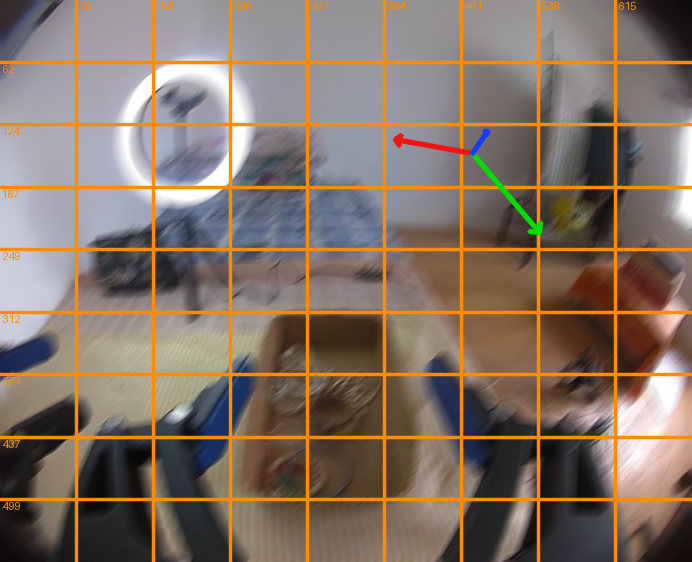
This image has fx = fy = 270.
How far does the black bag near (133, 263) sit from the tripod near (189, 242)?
19.2 cm

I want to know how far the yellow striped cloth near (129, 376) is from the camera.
31.6 cm

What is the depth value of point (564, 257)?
161.6 cm

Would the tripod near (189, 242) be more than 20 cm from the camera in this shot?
yes

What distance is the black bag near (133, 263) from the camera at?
46.8 cm

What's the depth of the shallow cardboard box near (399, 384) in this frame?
30.2 cm

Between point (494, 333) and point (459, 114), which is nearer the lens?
point (494, 333)

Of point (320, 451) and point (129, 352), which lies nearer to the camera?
point (320, 451)

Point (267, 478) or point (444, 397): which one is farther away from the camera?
point (267, 478)

